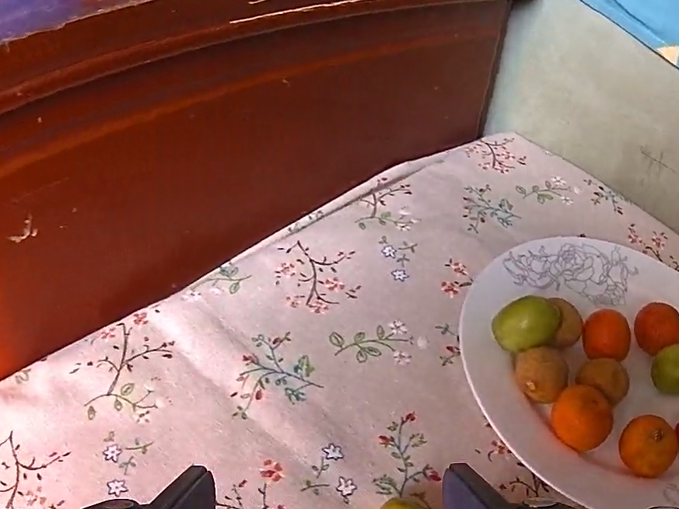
<question>Taking x to grow rightward, would the offset dx = x_centre - x_object for the plate at [594, 275] be positive or negative?</question>
<answer>negative</answer>
<question>To turn away from the plate at [594, 275], should the wrist camera pan left or right?</question>
<answer>left</answer>
